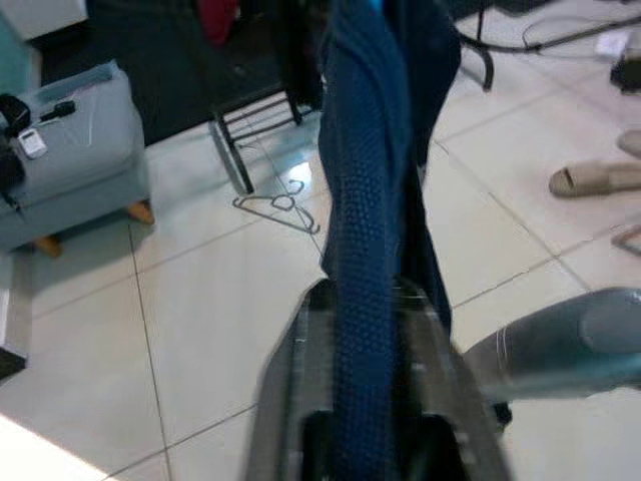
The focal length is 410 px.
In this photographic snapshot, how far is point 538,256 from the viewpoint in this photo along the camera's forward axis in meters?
1.088

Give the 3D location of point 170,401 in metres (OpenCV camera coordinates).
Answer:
(-0.370, 0.401, 0.984)

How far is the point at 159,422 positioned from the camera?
95.2 centimetres

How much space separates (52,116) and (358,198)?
1.367 m

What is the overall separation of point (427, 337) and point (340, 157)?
0.130ft

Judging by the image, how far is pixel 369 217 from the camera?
0.248 ft

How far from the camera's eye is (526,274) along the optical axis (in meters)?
1.059

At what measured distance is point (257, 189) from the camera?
143.6 cm

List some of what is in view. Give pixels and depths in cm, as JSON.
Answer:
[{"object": "navy knit cloth", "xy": [367, 301], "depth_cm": 6.9}]

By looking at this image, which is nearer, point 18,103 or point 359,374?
point 359,374

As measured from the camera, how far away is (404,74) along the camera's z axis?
9.6cm

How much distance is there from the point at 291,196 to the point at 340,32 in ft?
4.275

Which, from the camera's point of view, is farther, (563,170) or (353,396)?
(563,170)

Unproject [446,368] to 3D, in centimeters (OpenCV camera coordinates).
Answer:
(2.0, 2.1, 6.4)

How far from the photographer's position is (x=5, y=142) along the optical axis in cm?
100.6

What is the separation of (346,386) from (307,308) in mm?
19

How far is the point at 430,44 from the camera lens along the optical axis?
0.420ft

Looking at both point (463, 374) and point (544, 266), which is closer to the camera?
point (463, 374)
